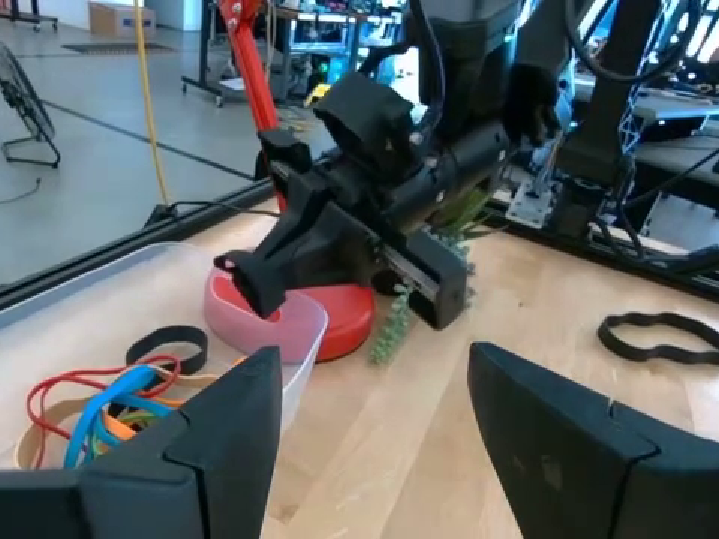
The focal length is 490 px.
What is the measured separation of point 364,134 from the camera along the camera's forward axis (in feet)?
0.865

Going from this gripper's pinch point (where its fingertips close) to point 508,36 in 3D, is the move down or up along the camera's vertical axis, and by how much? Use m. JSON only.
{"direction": "up", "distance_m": 0.155}

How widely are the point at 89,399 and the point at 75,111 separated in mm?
3889

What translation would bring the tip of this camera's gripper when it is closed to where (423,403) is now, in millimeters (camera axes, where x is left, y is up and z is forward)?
(-45, -81, 259)

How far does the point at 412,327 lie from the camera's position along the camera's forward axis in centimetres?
45.3

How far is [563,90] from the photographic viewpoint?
1.174ft

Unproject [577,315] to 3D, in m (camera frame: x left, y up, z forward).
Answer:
(-0.233, -0.049, 0.536)

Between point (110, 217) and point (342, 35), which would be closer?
point (110, 217)

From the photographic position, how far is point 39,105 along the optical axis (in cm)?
259.5

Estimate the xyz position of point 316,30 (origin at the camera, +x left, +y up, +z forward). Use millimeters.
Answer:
(409, 2252, 4562)

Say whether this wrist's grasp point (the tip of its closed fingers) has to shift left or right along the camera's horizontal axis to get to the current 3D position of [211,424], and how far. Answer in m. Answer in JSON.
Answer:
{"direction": "left", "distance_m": 0.024}

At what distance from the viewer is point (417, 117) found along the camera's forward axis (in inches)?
11.46

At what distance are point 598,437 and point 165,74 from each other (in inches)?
223.54

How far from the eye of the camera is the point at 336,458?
0.308 meters

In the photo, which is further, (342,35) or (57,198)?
(342,35)

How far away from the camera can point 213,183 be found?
111.38 inches

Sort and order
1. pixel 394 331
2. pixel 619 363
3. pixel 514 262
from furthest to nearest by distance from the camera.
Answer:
pixel 514 262, pixel 619 363, pixel 394 331

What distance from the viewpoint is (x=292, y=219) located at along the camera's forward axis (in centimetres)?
30.2

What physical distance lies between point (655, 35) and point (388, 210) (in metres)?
0.410

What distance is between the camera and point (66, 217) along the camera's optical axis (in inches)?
84.19

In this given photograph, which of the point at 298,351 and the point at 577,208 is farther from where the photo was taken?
the point at 577,208

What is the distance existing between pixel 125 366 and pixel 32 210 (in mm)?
2266

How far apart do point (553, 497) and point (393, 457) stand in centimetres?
25.8

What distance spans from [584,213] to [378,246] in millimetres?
470

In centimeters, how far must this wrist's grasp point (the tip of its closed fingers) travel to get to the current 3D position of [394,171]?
18.9

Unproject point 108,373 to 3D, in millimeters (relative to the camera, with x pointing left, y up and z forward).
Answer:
(162, -67, 300)

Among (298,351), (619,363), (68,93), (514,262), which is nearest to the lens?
(298,351)
